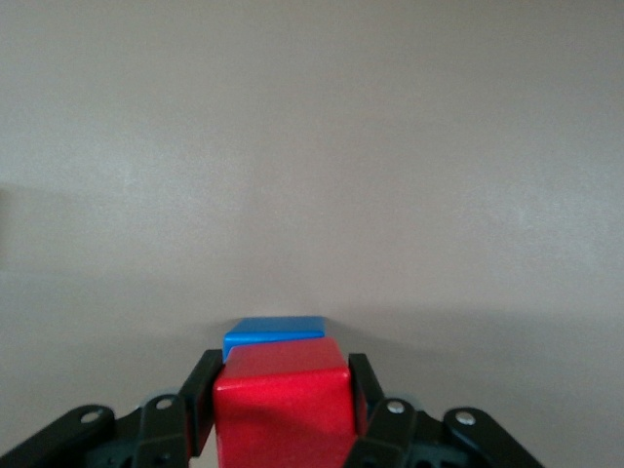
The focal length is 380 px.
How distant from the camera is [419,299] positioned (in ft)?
0.760

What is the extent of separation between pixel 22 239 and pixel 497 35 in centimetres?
32.8

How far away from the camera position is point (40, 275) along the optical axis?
0.236 metres

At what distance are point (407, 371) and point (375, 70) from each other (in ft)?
0.619

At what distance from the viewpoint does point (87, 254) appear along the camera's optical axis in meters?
0.236

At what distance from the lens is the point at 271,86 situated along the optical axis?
0.238 meters

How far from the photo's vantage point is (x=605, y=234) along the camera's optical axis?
9.10 inches

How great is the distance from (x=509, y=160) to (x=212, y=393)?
0.700 ft

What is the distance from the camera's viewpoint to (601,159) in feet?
0.764

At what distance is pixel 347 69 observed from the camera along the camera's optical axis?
0.238m

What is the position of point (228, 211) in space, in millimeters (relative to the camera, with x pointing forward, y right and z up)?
(236, -54, 15)

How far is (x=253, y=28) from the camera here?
0.240 m

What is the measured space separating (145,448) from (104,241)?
18.2 cm

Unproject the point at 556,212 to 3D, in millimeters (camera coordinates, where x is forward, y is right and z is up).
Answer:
(232, 150, 15)

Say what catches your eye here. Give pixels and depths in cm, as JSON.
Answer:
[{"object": "red block", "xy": [283, 405], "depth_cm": 13.7}]
